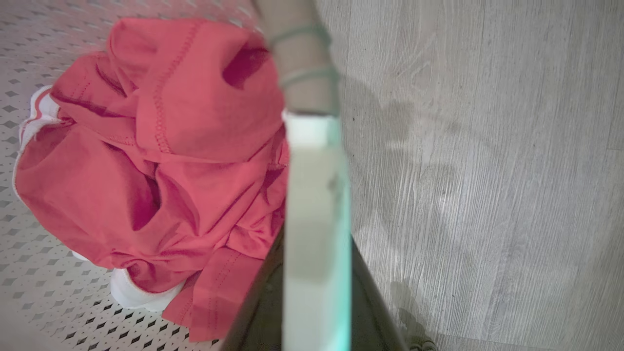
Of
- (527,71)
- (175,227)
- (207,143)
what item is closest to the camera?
(207,143)

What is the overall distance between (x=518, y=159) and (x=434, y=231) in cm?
15.5

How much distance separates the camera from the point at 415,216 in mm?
358

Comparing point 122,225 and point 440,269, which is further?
point 440,269

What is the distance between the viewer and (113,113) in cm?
15.4

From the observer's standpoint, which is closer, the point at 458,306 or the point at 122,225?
the point at 122,225

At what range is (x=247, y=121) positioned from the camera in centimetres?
13.6

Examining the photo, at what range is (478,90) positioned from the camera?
330 mm

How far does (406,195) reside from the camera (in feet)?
1.179

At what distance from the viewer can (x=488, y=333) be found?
1.122ft

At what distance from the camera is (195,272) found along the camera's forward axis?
0.602 ft

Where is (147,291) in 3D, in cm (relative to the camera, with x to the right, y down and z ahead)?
(-12.7, 9.2, 18.3)

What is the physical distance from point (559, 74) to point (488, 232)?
0.237 metres

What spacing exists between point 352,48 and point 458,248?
0.340m

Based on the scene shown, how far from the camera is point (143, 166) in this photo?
0.510ft

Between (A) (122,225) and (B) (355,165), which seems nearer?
(A) (122,225)

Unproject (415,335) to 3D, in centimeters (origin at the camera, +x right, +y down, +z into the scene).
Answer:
(16.4, 24.8, 36.1)

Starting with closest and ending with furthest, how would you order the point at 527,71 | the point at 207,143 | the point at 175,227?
the point at 207,143 → the point at 175,227 → the point at 527,71

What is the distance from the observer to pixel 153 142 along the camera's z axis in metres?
0.130

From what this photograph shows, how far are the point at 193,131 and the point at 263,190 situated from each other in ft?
0.197

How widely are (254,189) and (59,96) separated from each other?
154 millimetres

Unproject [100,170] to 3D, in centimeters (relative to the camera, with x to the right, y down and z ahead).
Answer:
(-13.6, -0.3, 15.2)

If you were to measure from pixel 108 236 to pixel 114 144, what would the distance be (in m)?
0.062
